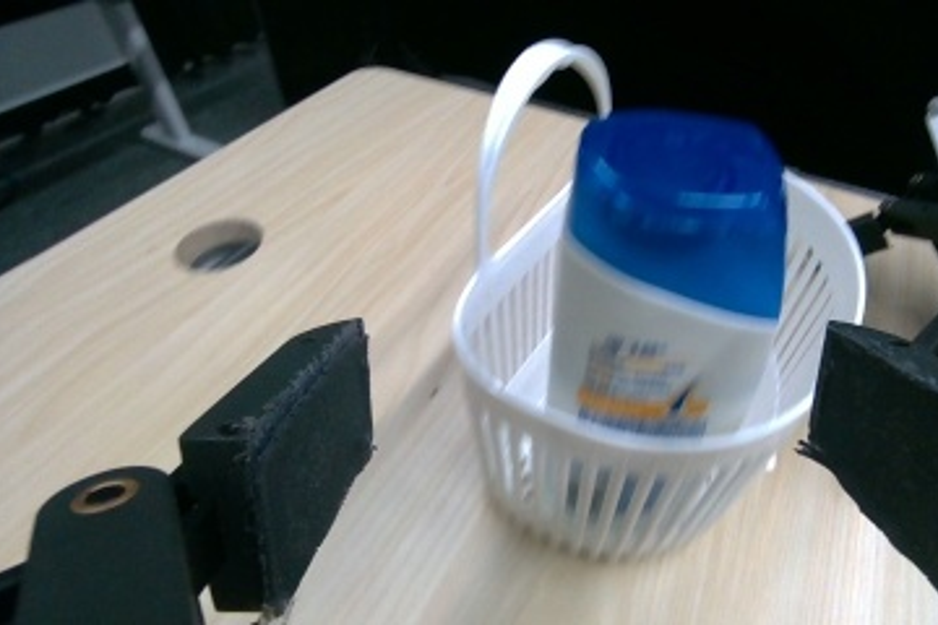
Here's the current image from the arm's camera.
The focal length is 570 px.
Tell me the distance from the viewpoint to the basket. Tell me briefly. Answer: It's 17.1 cm away.
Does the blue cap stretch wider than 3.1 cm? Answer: yes
